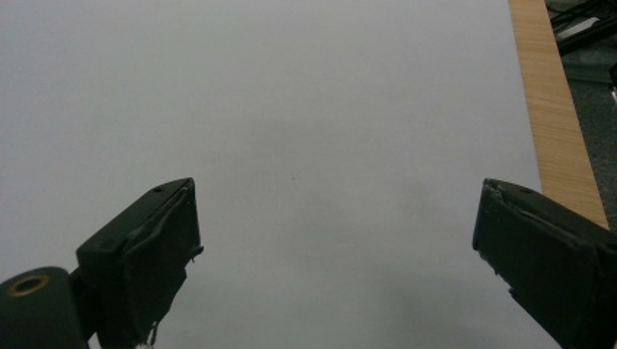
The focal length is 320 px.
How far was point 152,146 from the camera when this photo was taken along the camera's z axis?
173 millimetres

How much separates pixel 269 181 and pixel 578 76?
153.0cm

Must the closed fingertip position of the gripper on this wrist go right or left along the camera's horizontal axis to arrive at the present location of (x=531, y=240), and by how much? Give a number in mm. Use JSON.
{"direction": "right", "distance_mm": 42}

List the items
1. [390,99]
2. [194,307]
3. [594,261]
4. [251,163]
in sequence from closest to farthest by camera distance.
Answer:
[594,261] < [194,307] < [251,163] < [390,99]

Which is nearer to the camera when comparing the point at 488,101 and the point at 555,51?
the point at 488,101

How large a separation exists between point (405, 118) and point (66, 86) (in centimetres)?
21.2

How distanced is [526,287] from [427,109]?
0.125m

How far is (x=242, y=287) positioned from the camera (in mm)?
132

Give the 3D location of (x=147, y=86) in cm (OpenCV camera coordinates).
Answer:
(-10.1, -5.5, 19.8)

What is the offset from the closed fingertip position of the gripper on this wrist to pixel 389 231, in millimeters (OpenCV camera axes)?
(28, 20, 31)

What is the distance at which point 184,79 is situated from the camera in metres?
0.200

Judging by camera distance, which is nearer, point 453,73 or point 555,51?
point 453,73

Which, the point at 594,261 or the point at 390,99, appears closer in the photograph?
the point at 594,261

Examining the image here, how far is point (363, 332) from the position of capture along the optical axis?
0.402 ft

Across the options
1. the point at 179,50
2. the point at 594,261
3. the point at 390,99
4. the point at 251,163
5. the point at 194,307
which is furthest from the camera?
the point at 179,50

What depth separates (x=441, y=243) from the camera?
0.459 ft

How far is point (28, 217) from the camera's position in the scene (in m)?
0.152

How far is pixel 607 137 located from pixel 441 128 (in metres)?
1.281

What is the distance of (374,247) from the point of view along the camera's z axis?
140 millimetres

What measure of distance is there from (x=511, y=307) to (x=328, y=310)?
0.241 feet

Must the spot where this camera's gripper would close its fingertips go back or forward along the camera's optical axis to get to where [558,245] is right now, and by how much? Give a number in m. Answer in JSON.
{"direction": "back", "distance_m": 0.048}

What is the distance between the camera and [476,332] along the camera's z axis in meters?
0.121

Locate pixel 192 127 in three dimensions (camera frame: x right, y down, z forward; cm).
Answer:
(-6.5, -2.7, 17.9)

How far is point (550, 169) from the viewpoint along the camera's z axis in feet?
0.587

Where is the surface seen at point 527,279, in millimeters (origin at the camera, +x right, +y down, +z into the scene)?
(51, 25, 74)

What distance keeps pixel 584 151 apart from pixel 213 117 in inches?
8.62

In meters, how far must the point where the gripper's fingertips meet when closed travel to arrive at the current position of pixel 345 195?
0.042
